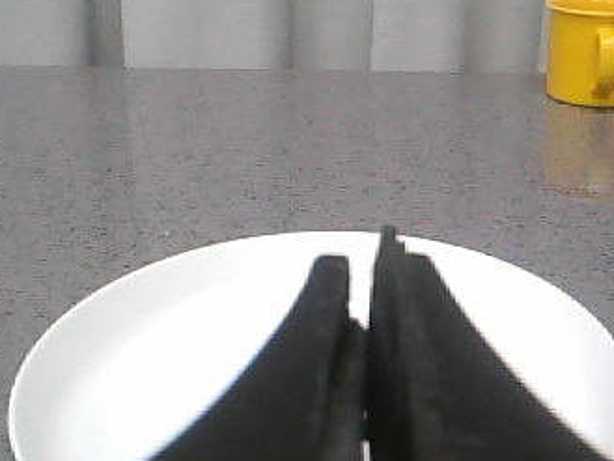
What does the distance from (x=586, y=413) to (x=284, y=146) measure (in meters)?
0.30

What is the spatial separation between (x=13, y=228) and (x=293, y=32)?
0.34 meters

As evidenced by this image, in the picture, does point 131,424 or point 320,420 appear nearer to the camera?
point 320,420

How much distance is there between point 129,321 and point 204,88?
1.187 ft

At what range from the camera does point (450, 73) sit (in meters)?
0.71

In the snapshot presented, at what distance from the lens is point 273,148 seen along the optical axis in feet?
1.78

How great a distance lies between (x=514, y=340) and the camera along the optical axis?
328mm

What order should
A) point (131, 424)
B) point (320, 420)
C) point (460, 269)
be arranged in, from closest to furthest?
point (320, 420) → point (131, 424) → point (460, 269)

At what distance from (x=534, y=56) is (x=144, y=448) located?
0.54 metres

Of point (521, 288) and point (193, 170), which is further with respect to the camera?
point (193, 170)

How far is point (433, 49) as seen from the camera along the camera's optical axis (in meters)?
0.71

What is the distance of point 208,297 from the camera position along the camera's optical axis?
13.97 inches

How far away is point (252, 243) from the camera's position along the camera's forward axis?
370mm

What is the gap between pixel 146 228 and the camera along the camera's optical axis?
0.44 m

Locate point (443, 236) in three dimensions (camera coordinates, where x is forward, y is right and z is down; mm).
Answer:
(422, 63, 3)

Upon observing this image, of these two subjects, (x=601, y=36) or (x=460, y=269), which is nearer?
(x=460, y=269)

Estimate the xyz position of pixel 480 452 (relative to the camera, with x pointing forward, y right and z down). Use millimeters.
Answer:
(75, 14, 17)

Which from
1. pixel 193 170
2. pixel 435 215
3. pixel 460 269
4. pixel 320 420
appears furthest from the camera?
pixel 193 170

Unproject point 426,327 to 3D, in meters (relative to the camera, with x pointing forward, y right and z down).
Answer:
(0.099, 0.013, 0.010)

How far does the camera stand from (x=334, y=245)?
1.221 feet

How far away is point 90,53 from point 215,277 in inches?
16.86

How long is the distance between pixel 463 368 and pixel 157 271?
0.27 metres

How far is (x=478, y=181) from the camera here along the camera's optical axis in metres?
0.48
